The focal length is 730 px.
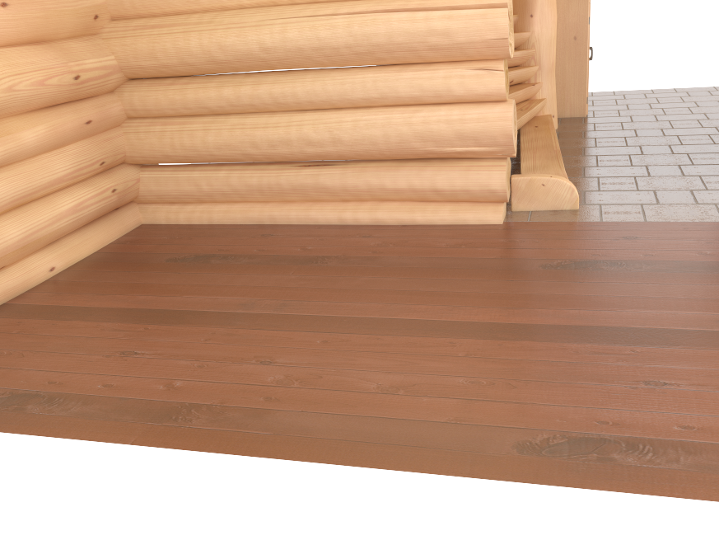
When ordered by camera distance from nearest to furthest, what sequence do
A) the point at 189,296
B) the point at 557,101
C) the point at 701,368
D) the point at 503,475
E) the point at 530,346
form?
the point at 503,475 < the point at 701,368 < the point at 530,346 < the point at 189,296 < the point at 557,101

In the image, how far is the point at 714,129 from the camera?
7.73 metres

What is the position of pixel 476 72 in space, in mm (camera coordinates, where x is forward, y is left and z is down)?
(5119, -822, -1388)

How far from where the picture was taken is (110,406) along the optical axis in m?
3.44

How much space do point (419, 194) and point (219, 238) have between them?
159 centimetres

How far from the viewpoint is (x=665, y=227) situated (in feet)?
16.5

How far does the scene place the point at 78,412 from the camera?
3416 mm

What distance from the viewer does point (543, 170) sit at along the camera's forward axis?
5.99 metres

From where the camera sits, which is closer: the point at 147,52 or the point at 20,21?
the point at 20,21

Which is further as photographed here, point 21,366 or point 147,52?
point 147,52

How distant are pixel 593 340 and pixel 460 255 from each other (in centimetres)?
143

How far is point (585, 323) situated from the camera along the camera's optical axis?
12.4ft

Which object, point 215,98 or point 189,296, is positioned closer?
point 189,296

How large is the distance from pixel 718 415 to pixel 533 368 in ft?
2.66

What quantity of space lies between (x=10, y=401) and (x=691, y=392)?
3.15 m

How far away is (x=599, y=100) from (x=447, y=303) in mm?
6924

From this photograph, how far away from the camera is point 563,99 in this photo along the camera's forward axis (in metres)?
8.97

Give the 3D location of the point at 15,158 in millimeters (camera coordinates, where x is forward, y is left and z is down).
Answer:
(4890, 2287, -739)

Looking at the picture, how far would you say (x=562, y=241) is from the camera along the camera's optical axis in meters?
4.95

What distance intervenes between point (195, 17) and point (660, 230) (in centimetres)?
375

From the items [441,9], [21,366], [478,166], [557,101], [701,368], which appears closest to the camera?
[701,368]

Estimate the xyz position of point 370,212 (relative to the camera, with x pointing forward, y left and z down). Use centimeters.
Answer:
(567, -8, -45)

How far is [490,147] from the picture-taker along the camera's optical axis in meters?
5.26
